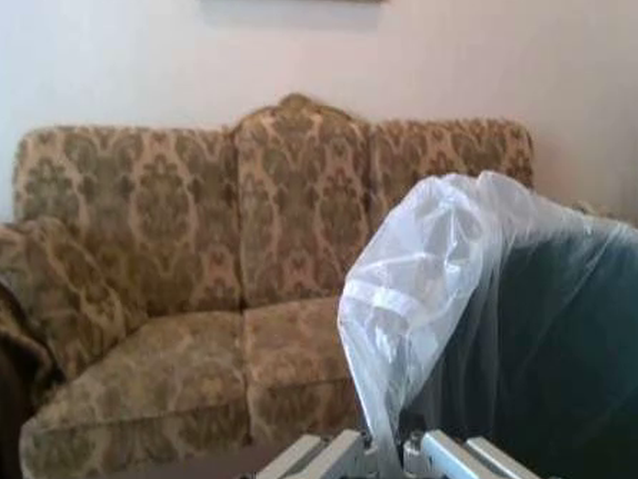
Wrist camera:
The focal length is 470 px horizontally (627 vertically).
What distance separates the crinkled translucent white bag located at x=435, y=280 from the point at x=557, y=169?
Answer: 2.50 metres
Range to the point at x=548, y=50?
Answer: 2.29 metres
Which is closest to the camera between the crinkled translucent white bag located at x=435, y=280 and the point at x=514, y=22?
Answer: the crinkled translucent white bag located at x=435, y=280
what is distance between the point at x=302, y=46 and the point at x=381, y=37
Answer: 0.36 metres
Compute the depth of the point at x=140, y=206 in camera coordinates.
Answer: 1.72 metres
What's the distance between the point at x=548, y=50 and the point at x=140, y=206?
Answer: 1.98 metres
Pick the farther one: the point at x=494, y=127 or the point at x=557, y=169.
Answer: the point at x=557, y=169
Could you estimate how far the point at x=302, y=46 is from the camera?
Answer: 2.09 metres
